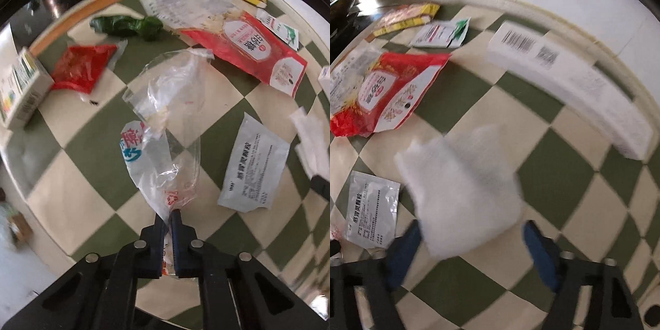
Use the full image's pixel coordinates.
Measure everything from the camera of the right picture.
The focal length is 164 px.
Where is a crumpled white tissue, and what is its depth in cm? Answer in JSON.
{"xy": [462, 190], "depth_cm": 12.9}
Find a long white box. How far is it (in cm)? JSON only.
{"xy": [571, 79], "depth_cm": 10.5}
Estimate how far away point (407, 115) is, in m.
0.15
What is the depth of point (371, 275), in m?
0.06
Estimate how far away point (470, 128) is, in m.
0.14
